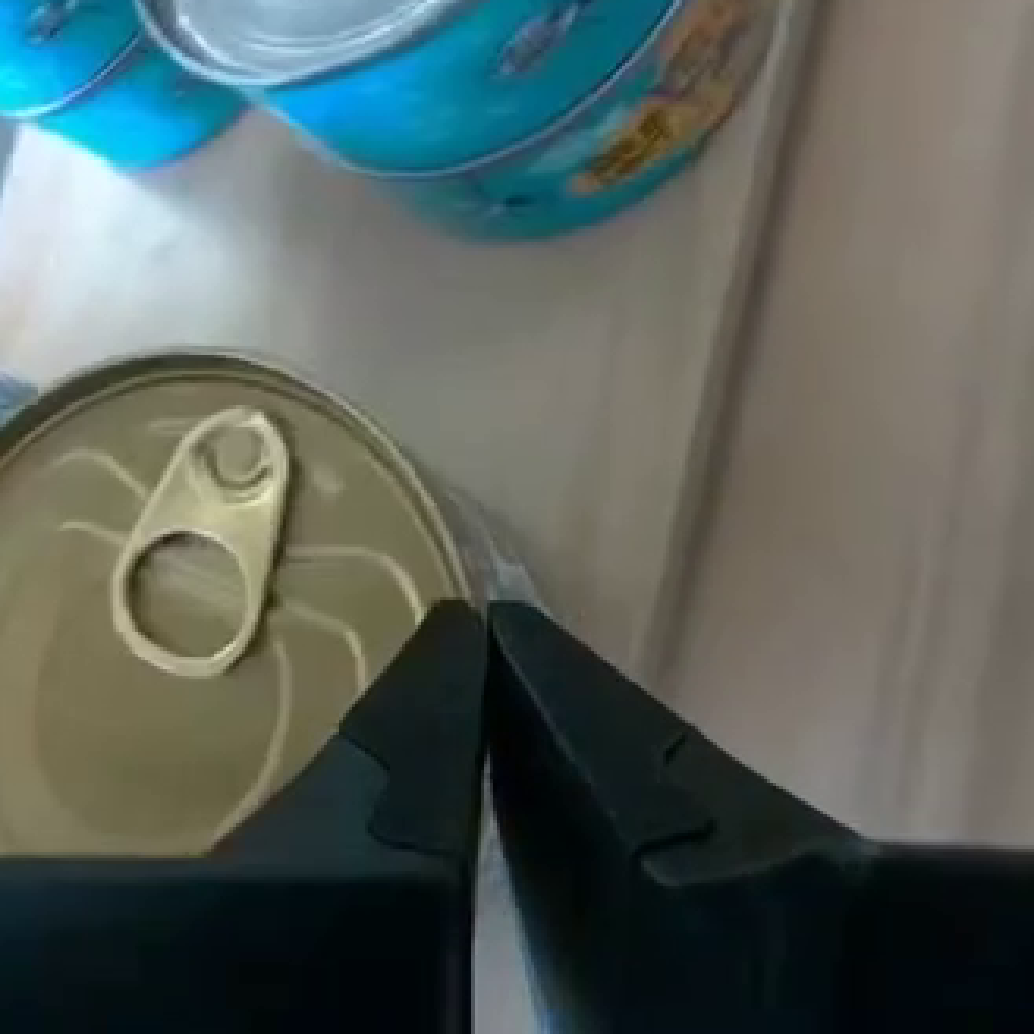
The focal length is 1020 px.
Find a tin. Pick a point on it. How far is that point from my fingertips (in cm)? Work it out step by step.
Where the fingertips would meet: pixel (490, 655), depth: about 11.0 cm
Tin: pixel (422, 26), depth: about 12.3 cm
Ahead = object depth - fingertip depth = 12.3 - 11.0 = 1.3 cm
Right of the fingertips: about -0.7 cm
Down from the fingertips: about -7.4 cm
Distance = sqrt(ahead^2 + right^2 + down^2) = sqrt(1.3^2 + (-0.7)^2 + (-7.4)^2) = 7.5 cm
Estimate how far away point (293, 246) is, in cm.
21.3
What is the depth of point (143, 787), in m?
0.130
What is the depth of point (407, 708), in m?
0.078
